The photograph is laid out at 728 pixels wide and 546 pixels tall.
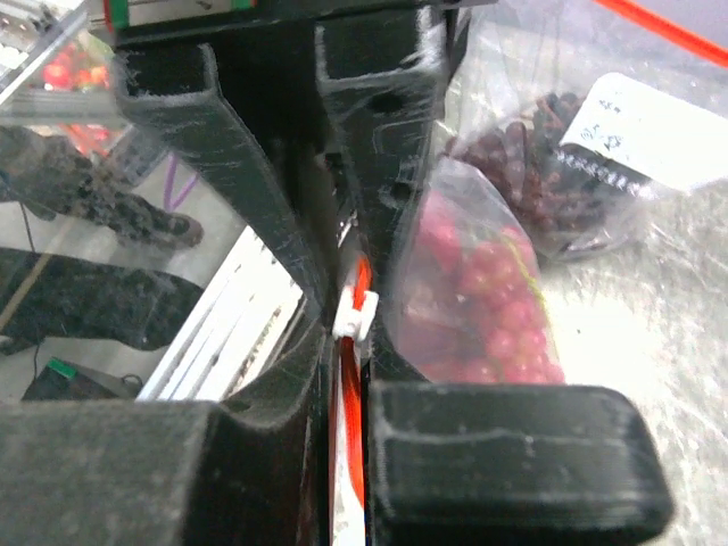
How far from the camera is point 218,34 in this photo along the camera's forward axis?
0.262 ft

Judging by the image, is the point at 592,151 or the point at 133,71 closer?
the point at 133,71

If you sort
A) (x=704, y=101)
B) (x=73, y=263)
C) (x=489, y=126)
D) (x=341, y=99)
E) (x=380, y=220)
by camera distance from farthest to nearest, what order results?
(x=73, y=263), (x=489, y=126), (x=704, y=101), (x=380, y=220), (x=341, y=99)

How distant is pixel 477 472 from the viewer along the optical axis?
31mm

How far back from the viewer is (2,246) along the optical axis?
0.47 metres

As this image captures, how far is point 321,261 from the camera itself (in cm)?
13.4

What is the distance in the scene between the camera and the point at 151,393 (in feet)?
1.30

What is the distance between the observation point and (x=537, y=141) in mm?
345

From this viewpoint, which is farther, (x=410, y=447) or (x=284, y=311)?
(x=284, y=311)

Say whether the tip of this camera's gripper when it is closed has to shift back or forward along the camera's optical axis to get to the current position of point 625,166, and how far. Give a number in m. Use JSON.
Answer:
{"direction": "forward", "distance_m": 0.176}

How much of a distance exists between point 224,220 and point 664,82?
0.40 m

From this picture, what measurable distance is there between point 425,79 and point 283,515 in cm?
6.9

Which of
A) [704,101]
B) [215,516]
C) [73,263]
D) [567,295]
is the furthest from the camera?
[73,263]

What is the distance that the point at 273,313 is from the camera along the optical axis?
42.1 cm

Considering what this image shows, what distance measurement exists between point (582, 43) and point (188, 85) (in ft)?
1.04

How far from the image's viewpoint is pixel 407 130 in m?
0.09

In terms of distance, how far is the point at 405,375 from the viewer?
9.2 cm

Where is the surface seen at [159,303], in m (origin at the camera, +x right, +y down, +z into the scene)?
(-0.207, 0.032, 0.433)

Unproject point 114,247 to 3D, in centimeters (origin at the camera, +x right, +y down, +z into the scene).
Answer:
(-26.9, -2.3, 46.3)

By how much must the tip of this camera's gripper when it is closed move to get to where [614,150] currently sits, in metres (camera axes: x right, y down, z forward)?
(0.180, -0.104, 0.174)

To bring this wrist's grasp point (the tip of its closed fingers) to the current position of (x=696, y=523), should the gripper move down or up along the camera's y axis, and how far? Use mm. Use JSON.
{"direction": "down", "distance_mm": 176}

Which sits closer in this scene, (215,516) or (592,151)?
(215,516)

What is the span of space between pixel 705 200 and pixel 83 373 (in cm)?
62.9

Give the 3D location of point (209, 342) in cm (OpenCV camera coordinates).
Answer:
(-15.0, 6.8, 41.3)

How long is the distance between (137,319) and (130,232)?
0.10 meters

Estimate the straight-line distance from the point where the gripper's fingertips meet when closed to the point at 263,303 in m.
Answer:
0.29
